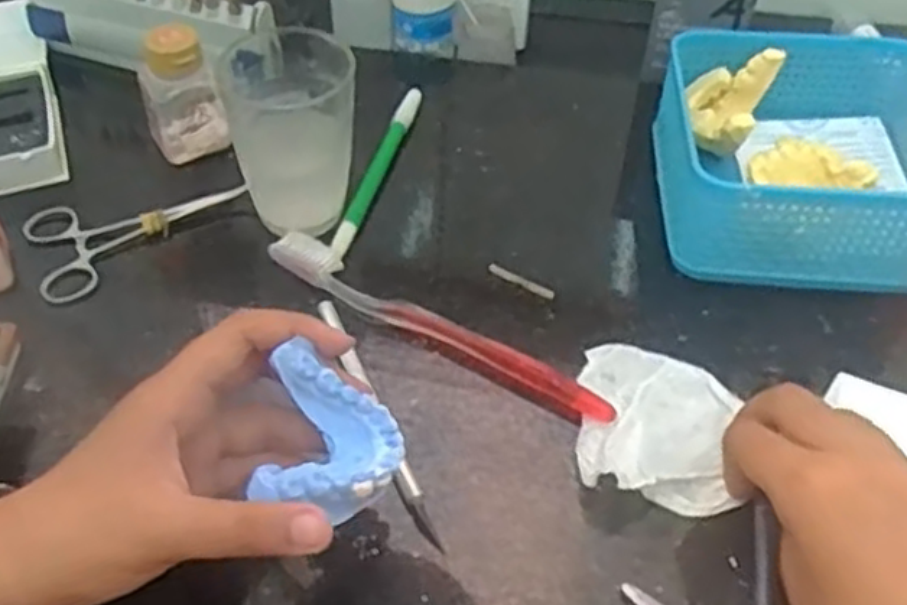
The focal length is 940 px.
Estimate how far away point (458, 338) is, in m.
0.447
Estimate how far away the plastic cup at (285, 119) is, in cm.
49.1
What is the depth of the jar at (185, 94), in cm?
53.7
